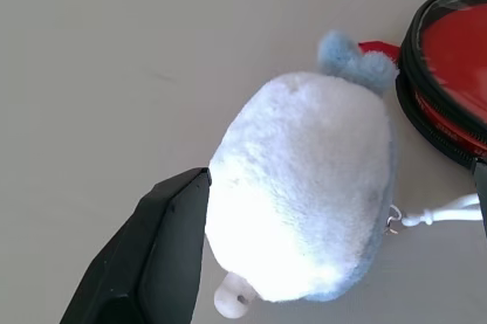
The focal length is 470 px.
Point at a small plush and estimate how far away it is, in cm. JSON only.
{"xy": [302, 184], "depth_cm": 16.1}
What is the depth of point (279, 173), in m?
0.162
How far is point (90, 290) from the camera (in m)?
0.077
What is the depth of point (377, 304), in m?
0.193
